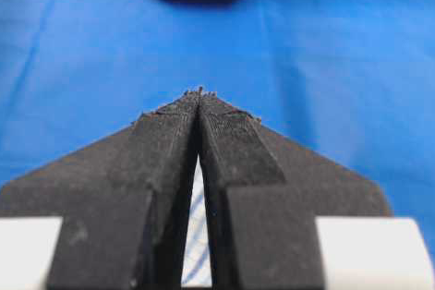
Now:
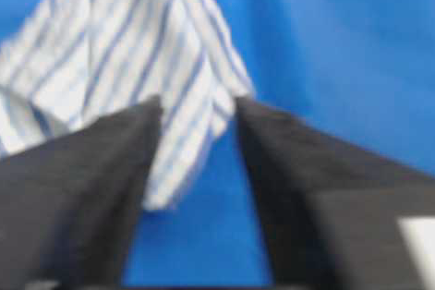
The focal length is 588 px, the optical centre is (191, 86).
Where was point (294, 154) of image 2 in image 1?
on the gripper
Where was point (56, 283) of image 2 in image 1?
on the gripper
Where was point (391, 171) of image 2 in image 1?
on the gripper
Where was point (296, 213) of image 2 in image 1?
on the gripper
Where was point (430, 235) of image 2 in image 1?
on the gripper
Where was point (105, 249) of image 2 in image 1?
on the gripper
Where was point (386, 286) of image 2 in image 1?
on the gripper
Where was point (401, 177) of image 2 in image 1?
on the gripper
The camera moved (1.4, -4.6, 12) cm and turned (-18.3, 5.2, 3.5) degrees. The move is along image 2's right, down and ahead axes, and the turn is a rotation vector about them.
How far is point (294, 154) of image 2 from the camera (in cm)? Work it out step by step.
In image 1: it moves with the camera, so can't triangulate
Depth by eye ≈ 10.9 cm
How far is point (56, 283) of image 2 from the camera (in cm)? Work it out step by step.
In image 1: it moves with the camera, so can't triangulate
Depth by eye ≈ 8.7 cm
